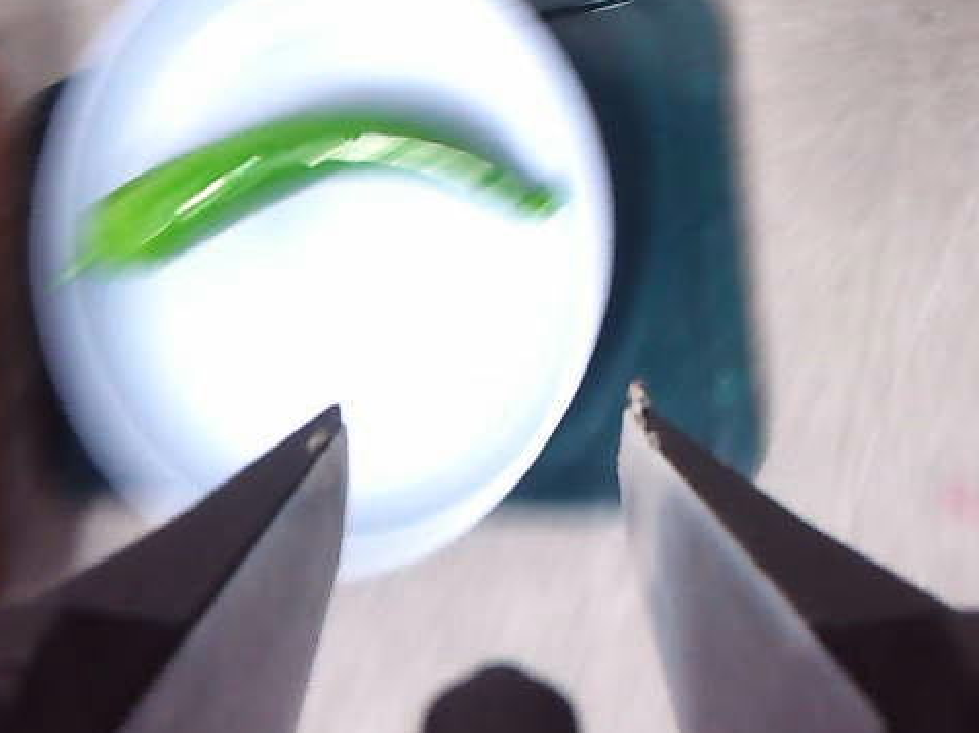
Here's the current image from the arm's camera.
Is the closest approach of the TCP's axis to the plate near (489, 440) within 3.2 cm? No.
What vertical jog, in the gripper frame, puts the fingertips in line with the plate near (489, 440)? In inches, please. 3.1 down
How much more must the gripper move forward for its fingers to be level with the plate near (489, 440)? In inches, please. 4.7
